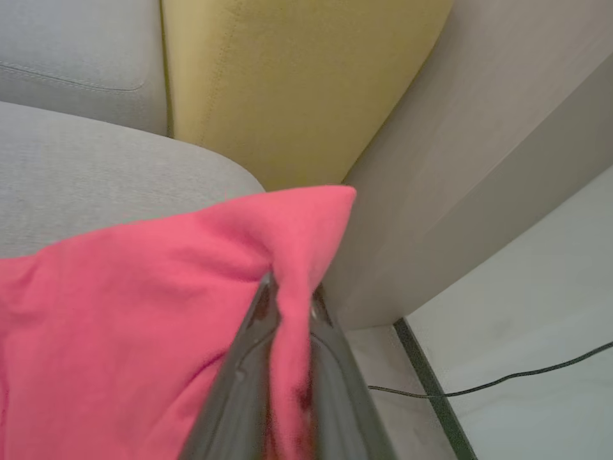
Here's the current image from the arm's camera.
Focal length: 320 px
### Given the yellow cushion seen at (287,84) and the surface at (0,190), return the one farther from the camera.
The yellow cushion seen at (287,84).

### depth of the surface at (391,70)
Roughly 17.6 inches.

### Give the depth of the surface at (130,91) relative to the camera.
Roughly 17.4 inches.

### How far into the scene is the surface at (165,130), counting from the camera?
Roughly 19.5 inches.

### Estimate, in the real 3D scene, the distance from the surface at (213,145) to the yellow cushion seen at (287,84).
Roughly 5.4 inches.

